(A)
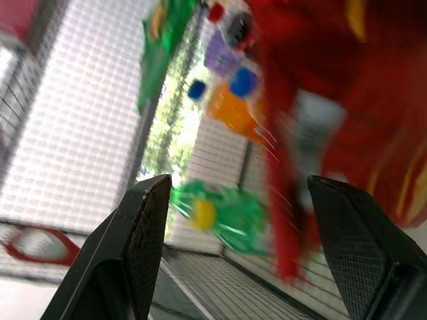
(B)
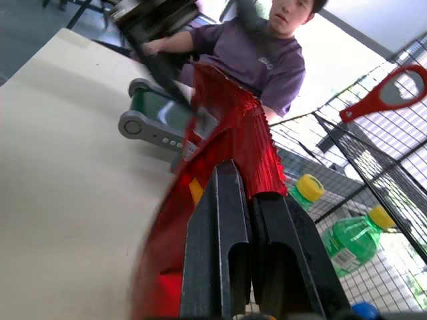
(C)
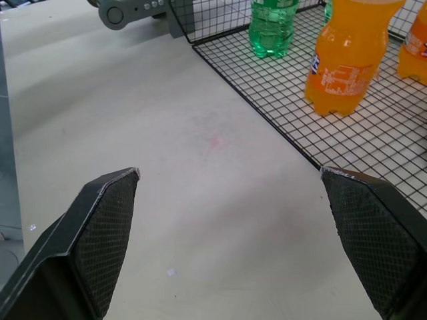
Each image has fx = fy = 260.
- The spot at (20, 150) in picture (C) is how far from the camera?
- 29 centimetres or so.
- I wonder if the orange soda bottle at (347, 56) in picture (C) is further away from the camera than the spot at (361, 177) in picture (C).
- Yes
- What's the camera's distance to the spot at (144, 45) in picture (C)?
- It's 41 centimetres away.
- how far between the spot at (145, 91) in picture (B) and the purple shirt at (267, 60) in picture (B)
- The distance is about 69 centimetres.
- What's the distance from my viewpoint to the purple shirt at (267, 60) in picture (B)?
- 98 centimetres or so.
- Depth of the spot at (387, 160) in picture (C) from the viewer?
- It's roughly 24 centimetres from the lens.
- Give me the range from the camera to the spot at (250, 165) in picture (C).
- Depth: 25 centimetres.
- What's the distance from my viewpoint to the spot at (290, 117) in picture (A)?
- Depth: 11 centimetres.
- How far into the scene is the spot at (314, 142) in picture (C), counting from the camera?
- Its depth is about 27 centimetres.
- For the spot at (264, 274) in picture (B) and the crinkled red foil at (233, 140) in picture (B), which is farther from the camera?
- The crinkled red foil at (233, 140) in picture (B), it's more distant.
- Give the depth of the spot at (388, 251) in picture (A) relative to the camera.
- About 6 centimetres.
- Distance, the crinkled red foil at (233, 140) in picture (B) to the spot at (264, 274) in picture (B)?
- Somewhere around 5 centimetres.
